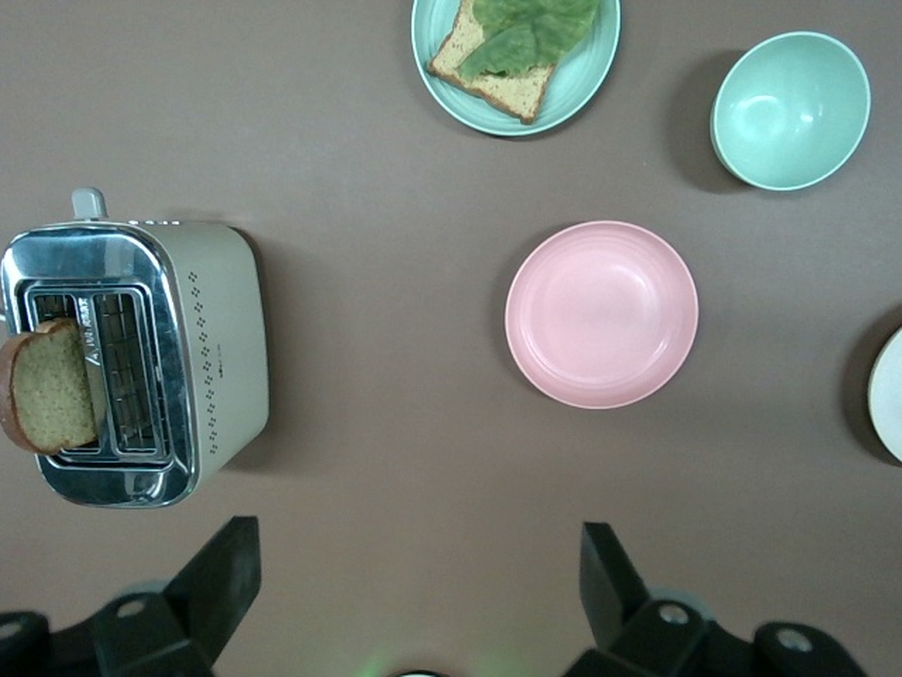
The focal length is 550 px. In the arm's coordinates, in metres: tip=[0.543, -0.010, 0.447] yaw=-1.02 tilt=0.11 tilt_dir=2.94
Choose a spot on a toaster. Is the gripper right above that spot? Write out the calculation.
Toaster: at (161, 295)
Where the gripper would land: (477, 332)
Error right in the picture ≈ -0.248 m
Error up in the picture ≈ 0.058 m
Picture right, in the arm's axes = (cos(yaw), sin(yaw)) = (cos(-1.02), sin(-1.02)) = (0.523, -0.852)
Picture up, in the arm's axes = (-sin(yaw), cos(yaw)) = (0.852, 0.523)
Move = error right * picture right + error up * picture up = -0.248 * (0.523, -0.852) + 0.058 * (0.852, 0.523) = (-0.080, 0.242) m
Goal = tip + move = (0.543, -0.010) + (-0.080, 0.242) = (0.463, 0.232) m
Length of the move = sqrt((-0.080)^2 + 0.242^2) = 0.255 m
Lined up (within 0.02 m)? 0.255 >= 0.02, so no
